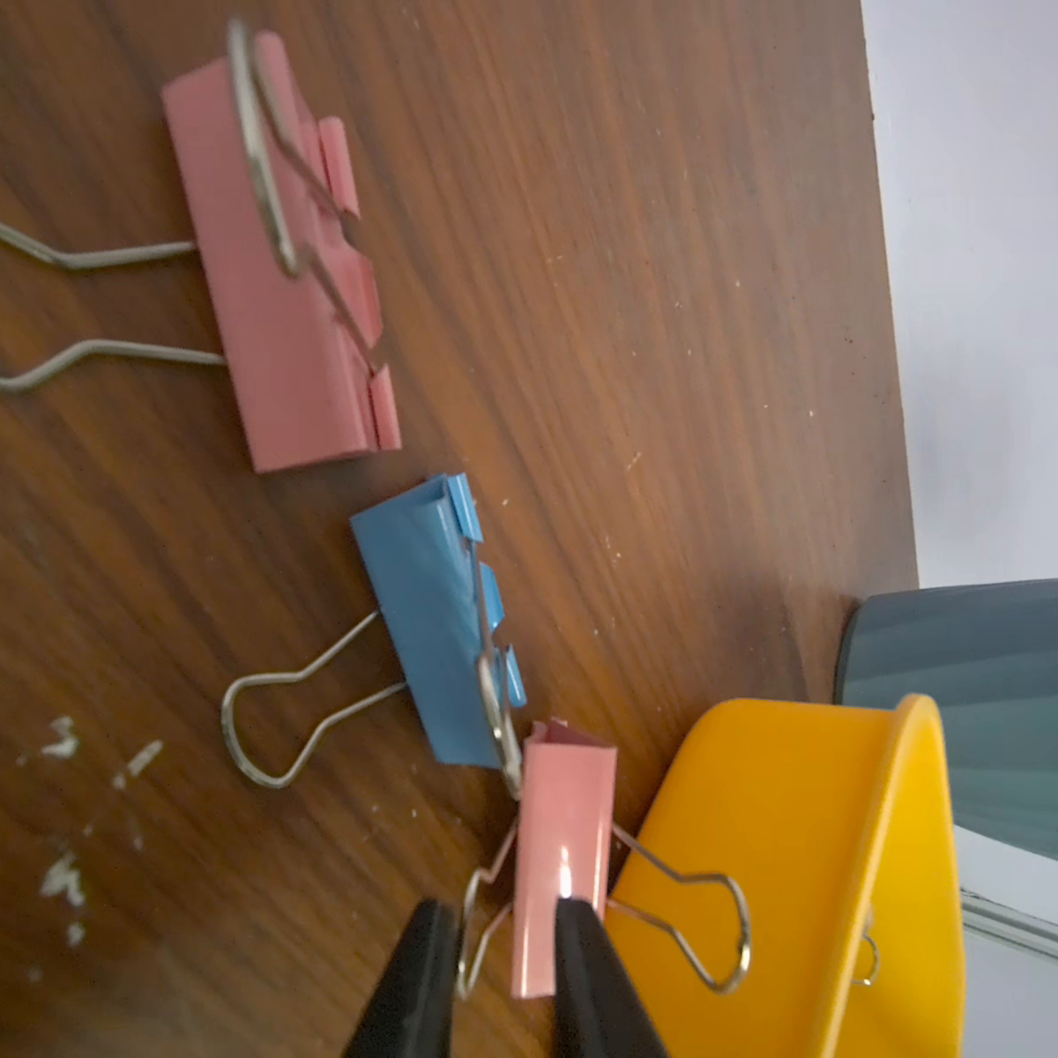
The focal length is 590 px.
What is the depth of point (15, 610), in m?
0.078
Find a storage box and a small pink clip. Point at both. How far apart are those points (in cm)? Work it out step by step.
Storage box: pixel (793, 824), depth ≈ 14.9 cm
Small pink clip: pixel (566, 852), depth ≈ 12.1 cm
Offset across the image ≈ 6.1 cm
Depth offset = 14.9 - 12.1 = 2.8 cm
Distance = √(offset across the image² + depth offset²) = √(6.1² + 2.8²) = 6.7 cm
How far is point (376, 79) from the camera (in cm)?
11.2
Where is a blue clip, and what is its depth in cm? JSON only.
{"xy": [436, 622], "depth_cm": 10.9}
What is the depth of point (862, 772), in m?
0.151
